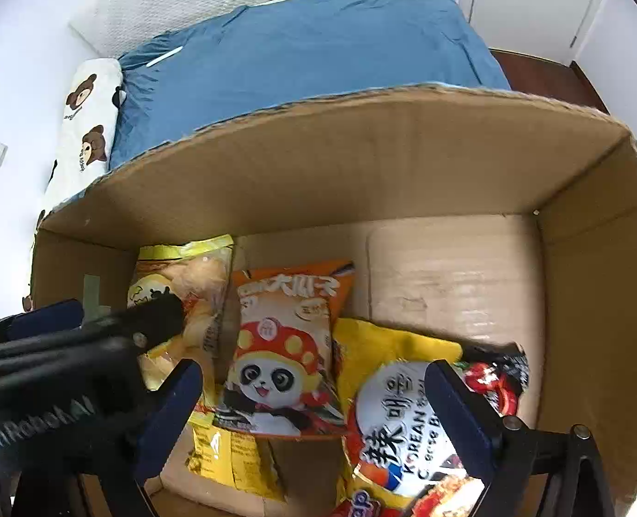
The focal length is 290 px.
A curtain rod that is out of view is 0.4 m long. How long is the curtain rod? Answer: 0.4 m
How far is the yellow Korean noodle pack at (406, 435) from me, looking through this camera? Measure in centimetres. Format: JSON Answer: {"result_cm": 12.0}
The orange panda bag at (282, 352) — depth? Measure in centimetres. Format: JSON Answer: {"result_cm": 15.2}
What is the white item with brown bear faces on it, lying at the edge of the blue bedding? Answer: Pillow
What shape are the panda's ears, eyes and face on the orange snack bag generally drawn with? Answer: They are drawn with rounded shapes.
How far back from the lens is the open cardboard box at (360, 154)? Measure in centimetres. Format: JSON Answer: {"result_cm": 9.9}
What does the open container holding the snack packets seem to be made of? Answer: Brown corrugated cardboard
